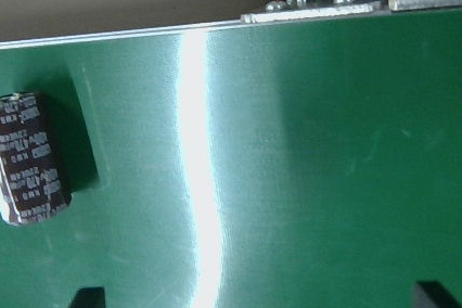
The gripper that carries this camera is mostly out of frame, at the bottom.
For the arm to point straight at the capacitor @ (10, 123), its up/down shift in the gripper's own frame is 5 centimetres up.
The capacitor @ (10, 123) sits 12 centimetres from the gripper's fingertips.
